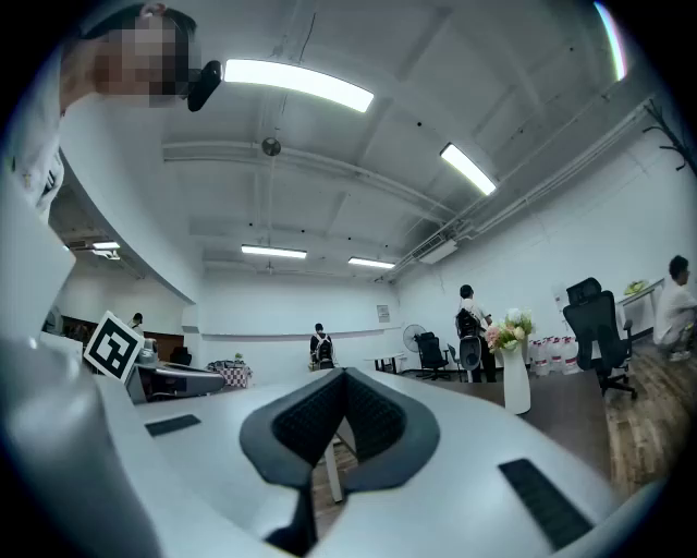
Give the range difference of the spot at (435, 377) relative to the spot at (332, 135).
1.22 m
Estimate how far from the lens the spot at (402, 223) is.
3.37 m
I'd like the distance from the camera to the spot at (386, 310).
4.95 m
What's the 3D distance the spot at (386, 310) to the spot at (225, 331)?
4.29 m
need distance the spot at (402, 223) to the spot at (298, 296)
2.98 m
Which is further off, the spot at (225, 331) or the spot at (298, 296)?
the spot at (298, 296)
Tell me the distance between the spot at (435, 377) and the spot at (332, 135).
4.52 m
How far does the spot at (443, 199) lie from the point of view of this shot?
2.82 m
